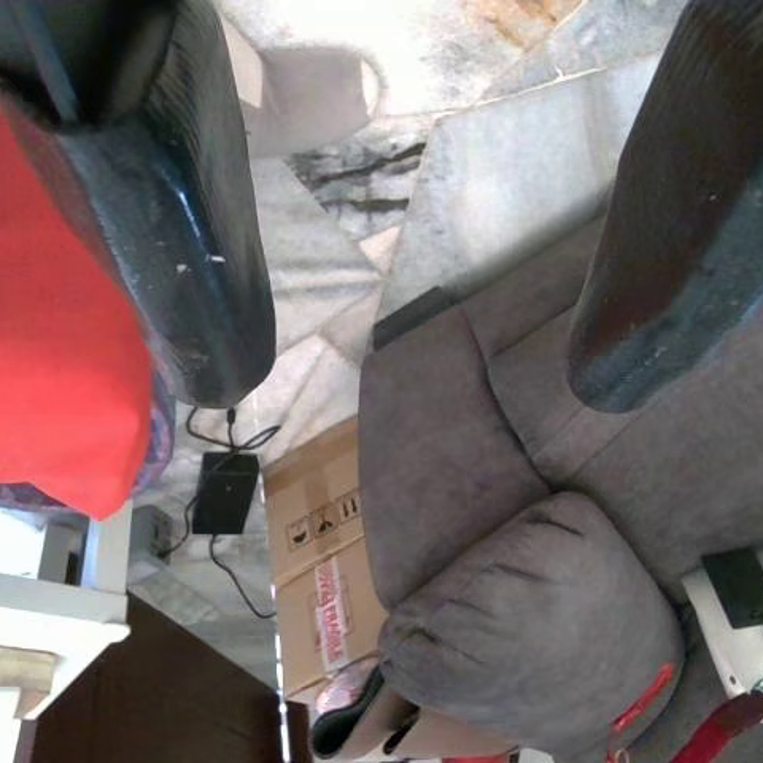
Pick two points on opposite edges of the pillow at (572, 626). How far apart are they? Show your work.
True size ≈ 27.0 cm
Edges: (457, 718), (644, 570)
Size in the image = √((644 - 457)² + (718 - 570)²) = 238 px
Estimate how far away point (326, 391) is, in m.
1.10
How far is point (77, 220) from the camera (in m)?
0.06
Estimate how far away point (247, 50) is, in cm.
67.4
